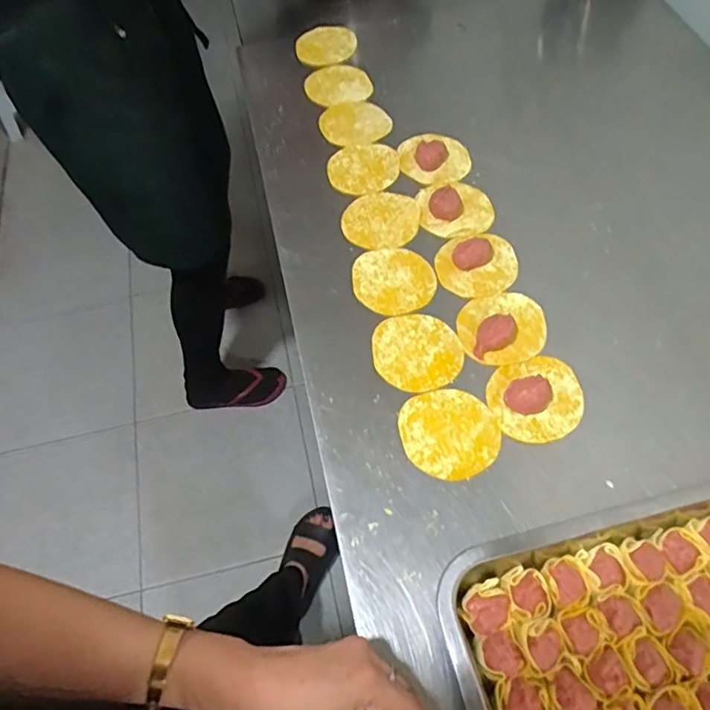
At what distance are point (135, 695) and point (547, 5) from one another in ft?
3.379

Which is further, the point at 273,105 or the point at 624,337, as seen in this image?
the point at 273,105

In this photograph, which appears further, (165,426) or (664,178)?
(165,426)

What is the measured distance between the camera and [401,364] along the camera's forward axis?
0.543 meters

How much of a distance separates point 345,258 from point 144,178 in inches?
24.29

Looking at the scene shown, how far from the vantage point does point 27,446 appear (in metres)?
1.429

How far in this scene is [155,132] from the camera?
0.940 meters

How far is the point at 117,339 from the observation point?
148.3 cm

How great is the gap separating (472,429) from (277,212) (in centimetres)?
34.1

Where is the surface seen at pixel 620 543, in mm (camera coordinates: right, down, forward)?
(196, 139, 425)

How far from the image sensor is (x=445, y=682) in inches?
16.49

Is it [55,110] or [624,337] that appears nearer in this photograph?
[624,337]

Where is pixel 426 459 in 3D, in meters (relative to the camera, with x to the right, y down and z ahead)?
(0.061, 0.090, 0.493)

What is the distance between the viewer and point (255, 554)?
1239 mm

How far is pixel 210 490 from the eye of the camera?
1.325m

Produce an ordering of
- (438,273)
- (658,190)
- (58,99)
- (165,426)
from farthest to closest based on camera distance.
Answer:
(165,426)
(58,99)
(658,190)
(438,273)

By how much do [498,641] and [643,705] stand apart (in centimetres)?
9.6

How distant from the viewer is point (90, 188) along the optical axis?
1.045m

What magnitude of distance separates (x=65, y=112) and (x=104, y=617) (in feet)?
2.470

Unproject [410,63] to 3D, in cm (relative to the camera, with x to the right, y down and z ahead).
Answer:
(7.7, -40.4, 79.8)

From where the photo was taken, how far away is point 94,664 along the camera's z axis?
12.82 inches

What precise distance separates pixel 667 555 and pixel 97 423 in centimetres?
135.1

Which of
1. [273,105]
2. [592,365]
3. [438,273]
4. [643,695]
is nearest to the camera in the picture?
[643,695]
